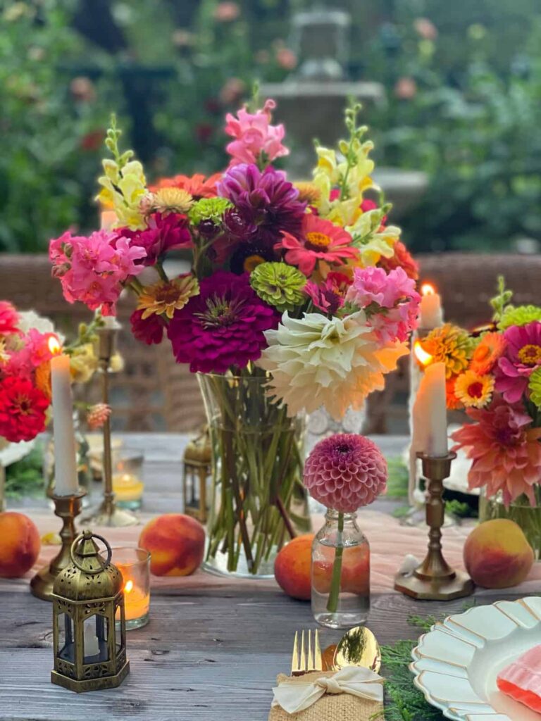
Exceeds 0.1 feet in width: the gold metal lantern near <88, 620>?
yes
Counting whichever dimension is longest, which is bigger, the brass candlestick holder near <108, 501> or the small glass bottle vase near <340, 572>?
the brass candlestick holder
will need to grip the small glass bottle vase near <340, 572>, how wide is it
about 0.2 feet
